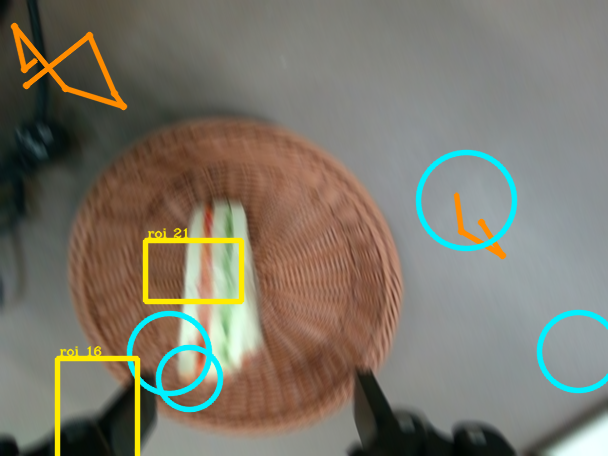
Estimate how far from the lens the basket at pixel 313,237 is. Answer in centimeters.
34.6

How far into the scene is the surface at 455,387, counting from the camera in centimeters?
39.7

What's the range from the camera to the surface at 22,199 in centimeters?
35.9

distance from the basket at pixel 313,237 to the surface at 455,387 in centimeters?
23.0

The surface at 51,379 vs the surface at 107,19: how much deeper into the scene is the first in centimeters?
9.4

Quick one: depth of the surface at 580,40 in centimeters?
31.2

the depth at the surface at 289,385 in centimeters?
37.1

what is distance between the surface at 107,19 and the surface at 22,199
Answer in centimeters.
19.0

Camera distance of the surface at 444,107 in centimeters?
32.9

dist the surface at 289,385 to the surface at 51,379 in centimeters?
27.8

